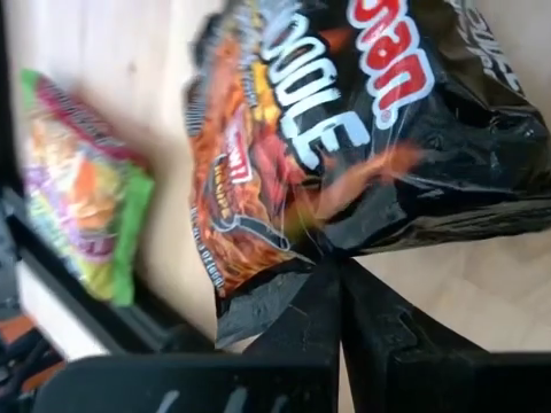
I need the actual distance from the green packet near [84, 218] to the dark packet near [386, 137], not the on-screen one.
approx. 0.214 m
How far is pixel [533, 132] to pixel [124, 337]?
approx. 0.303 m
Of the two, pixel [437, 365] and the dark packet near [386, 137], which one is farther back?
the dark packet near [386, 137]
Report the depth value at the green packet near [84, 218].
approx. 0.240 m
